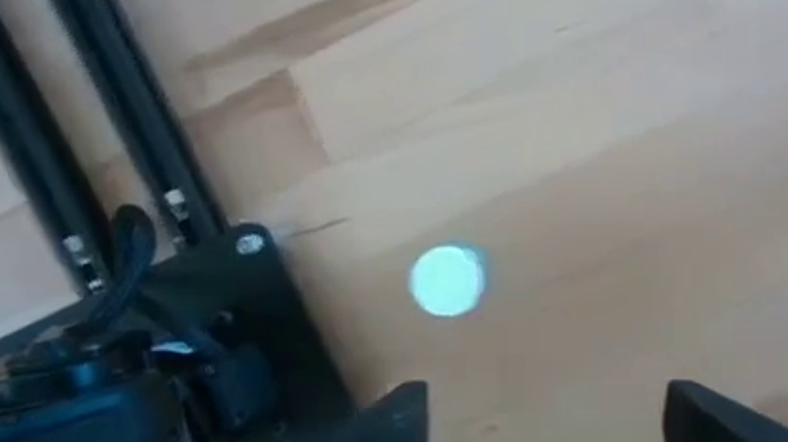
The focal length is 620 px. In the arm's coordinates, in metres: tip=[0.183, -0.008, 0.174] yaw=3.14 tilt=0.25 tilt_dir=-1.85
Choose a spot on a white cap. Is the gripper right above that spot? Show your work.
White cap: at (447, 283)
Spot straight below the gripper: (479, 303)
Offset right in the image ≈ -0.016 m
Offset up in the image ≈ 0.014 m
Image right, in the arm's axes = (cos(yaw), sin(yaw)) = (cos(3.14), sin(3.14)) = (-1.000, 0.002)
Image up, in the arm's axes = (-sin(yaw), cos(yaw)) = (-0.002, -1.000)
Move = offset right × image right + offset up × image up = -0.016 × (-1.000, 0.002) + 0.014 × (-0.002, -1.000) = (0.016, -0.014) m
Goal = tip + move = (0.183, -0.008) + (0.016, -0.014) = (0.199, -0.022) m
Length of the move = √(0.016² + (-0.014)²) = 0.021 m
Lined up (within 0.02 m)? 0.021 ≥ 0.02, so no
